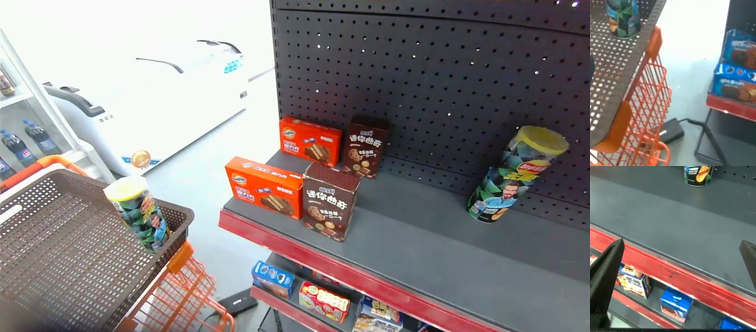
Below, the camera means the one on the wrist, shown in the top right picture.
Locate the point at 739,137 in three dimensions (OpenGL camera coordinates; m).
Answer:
(0.279, -0.227, -0.999)

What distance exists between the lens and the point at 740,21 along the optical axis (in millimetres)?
689

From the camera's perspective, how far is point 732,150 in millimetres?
970

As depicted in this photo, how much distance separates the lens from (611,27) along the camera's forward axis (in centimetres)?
42.7

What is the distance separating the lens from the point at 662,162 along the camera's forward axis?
3.268 ft

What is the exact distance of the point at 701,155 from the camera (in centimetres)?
97.0

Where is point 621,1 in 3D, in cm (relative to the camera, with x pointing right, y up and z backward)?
(-8.3, 13.3, -37.8)

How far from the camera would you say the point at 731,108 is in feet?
2.27

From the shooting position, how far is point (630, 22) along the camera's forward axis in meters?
0.41

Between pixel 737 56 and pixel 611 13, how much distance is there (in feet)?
1.40

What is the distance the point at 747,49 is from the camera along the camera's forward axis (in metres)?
0.67

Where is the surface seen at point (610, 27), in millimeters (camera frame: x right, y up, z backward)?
(-116, 104, -431)

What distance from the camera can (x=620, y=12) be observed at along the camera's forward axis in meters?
0.39
